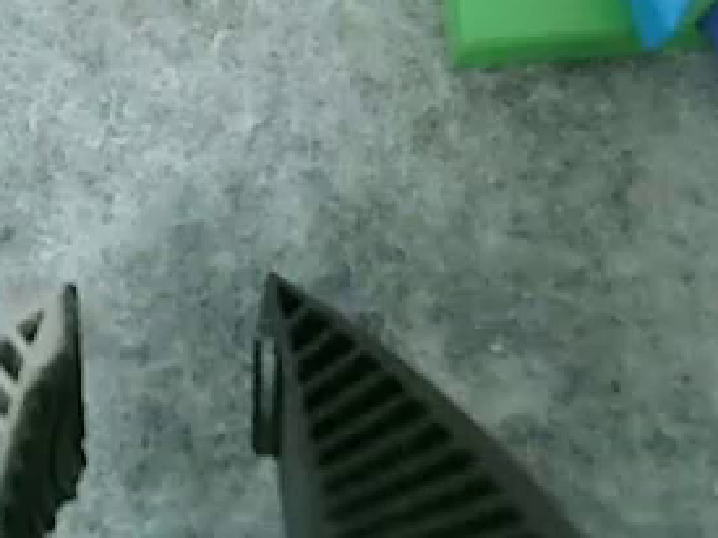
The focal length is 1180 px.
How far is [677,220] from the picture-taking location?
5.89 inches

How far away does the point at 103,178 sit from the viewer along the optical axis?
146 mm

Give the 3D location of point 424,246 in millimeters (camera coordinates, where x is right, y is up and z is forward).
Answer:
(8, 3, 147)

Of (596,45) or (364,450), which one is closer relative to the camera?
(364,450)

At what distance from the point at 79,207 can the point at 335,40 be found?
3.9 centimetres

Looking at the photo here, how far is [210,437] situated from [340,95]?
4.6 cm

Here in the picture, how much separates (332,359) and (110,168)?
43 millimetres

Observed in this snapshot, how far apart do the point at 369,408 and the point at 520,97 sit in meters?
0.05

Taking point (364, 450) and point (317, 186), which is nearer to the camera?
point (364, 450)

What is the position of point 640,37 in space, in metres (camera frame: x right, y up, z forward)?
(0.032, 0.027, 0.139)

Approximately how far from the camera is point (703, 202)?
0.15 m

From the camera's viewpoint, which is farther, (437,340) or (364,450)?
(437,340)

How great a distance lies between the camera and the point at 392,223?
5.80 inches

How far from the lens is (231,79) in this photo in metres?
0.15

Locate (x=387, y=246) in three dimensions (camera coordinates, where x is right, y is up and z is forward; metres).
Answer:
(0.003, 0.003, 0.147)

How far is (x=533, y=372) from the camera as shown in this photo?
0.15 metres

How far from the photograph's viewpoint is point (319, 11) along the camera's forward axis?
0.496 ft

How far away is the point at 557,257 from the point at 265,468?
44mm

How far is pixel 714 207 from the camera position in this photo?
150mm

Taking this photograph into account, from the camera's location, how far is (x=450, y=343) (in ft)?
0.48

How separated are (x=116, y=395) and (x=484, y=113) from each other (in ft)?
0.19
